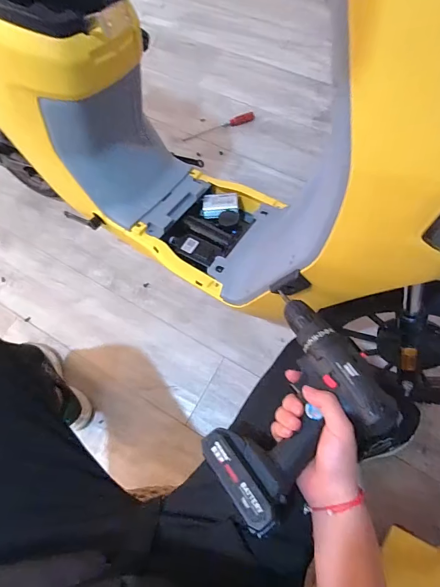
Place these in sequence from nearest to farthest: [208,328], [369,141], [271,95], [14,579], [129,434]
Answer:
[369,141], [14,579], [129,434], [208,328], [271,95]

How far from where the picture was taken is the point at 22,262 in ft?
3.56

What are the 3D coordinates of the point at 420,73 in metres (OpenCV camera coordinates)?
(0.148, -0.162, 0.260)

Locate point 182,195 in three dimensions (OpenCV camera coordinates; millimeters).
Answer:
(-86, -225, 811)

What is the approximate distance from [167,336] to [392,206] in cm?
74.1

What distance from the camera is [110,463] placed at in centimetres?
85.9

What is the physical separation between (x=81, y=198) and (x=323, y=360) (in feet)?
2.47

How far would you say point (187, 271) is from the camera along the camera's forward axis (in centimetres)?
72.4

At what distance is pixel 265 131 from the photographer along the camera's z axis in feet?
3.91

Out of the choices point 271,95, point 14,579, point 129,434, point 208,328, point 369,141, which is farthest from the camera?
point 271,95

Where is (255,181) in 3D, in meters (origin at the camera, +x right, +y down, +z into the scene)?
(0.110, -0.342, 1.078)

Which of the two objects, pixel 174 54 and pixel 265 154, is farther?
pixel 174 54

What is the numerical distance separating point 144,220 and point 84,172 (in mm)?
150

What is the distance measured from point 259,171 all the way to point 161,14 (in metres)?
0.83

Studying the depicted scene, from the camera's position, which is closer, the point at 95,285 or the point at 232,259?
the point at 232,259

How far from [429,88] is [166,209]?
0.59 metres

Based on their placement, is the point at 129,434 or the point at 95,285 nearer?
the point at 129,434

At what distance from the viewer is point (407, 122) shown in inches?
11.17

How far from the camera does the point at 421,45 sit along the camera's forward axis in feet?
0.82

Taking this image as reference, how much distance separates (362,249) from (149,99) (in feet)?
3.60

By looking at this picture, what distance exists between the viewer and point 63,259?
1076 mm

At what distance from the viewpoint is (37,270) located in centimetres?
107.5

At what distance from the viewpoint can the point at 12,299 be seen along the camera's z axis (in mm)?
1045
